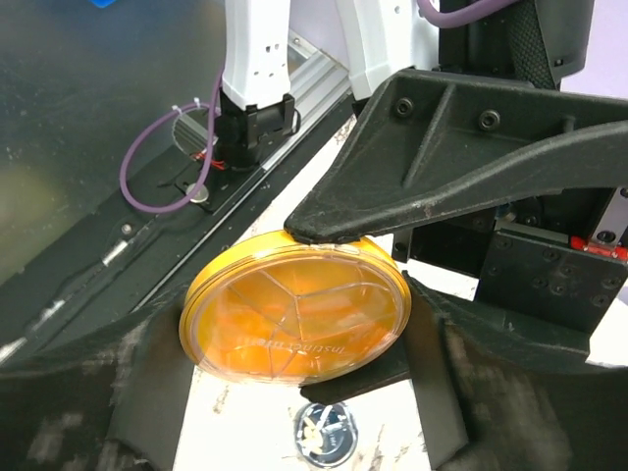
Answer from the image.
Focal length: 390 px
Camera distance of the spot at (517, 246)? 15.7 cm
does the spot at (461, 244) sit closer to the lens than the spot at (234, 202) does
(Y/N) Y
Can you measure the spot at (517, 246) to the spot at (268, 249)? 11.0 cm
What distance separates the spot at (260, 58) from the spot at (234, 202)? 21.4 cm
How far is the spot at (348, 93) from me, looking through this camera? 69.6 cm
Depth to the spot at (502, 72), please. 18.7 cm
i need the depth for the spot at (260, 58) 38.5 cm
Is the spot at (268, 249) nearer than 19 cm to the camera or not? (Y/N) Y
